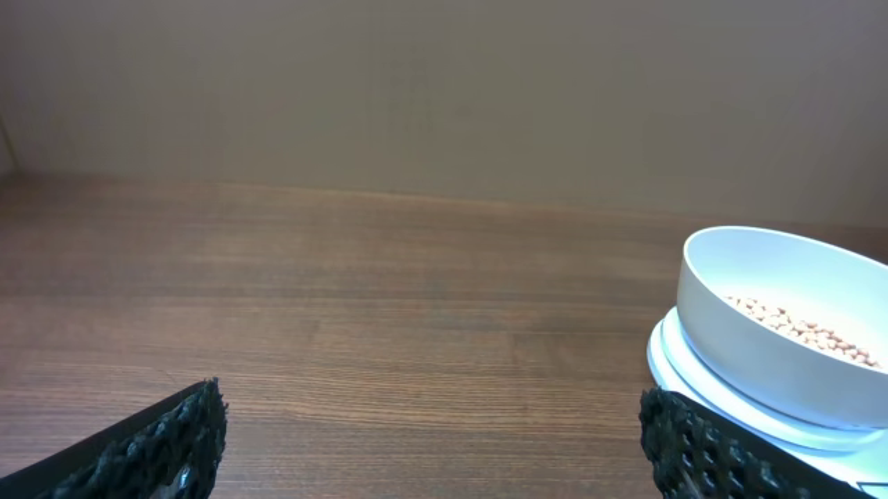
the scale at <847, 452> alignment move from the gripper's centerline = 24.6 cm to the right / 15.8 cm down.
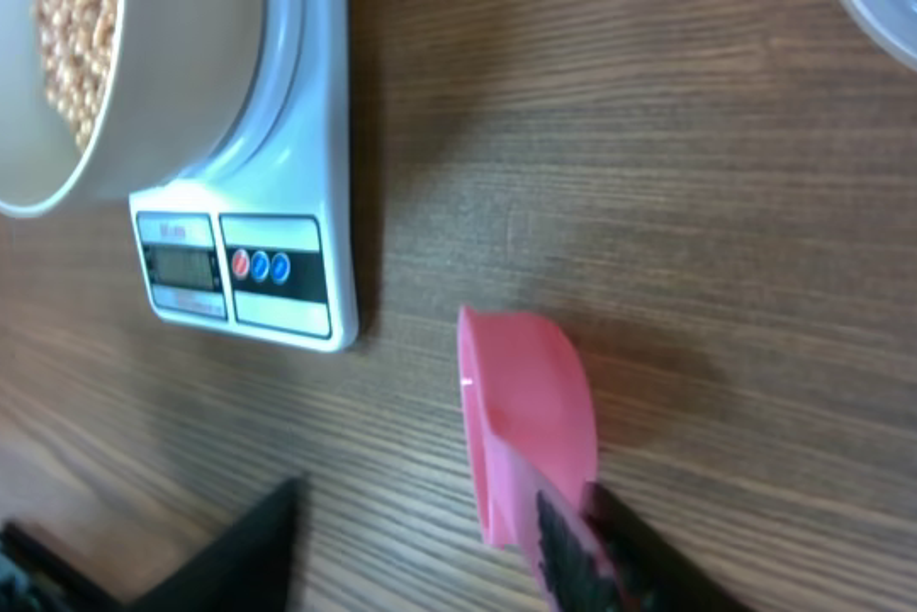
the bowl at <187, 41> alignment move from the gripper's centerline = 8.0 cm to the left / 7.5 cm up.
